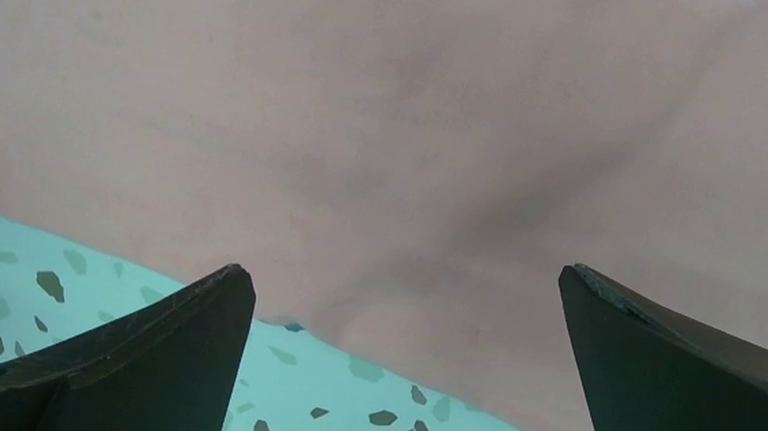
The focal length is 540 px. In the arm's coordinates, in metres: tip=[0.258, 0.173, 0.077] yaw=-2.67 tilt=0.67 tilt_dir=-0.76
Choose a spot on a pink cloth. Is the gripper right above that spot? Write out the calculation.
Pink cloth: pixel (405, 95)
Spot straight below the gripper: (449, 218)
Error right in the picture ≈ -0.018 m
Error up in the picture ≈ 0.047 m
Picture right, in the arm's axes = (cos(yaw), sin(yaw)) = (cos(-2.67), sin(-2.67)) = (-0.891, -0.454)
Picture up, in the arm's axes = (-sin(yaw), cos(yaw)) = (0.454, -0.891)
Move = error right × picture right + error up × picture up = -0.018 × (-0.891, -0.454) + 0.047 × (0.454, -0.891) = (0.037, -0.034) m
Target = tip + move = (0.258, 0.173) + (0.037, -0.034) = (0.295, 0.139) m
Length of the move = √(0.037² + (-0.034)²) = 0.050 m
Lined up (within 0.02 m)? 0.050 ≥ 0.02, so no
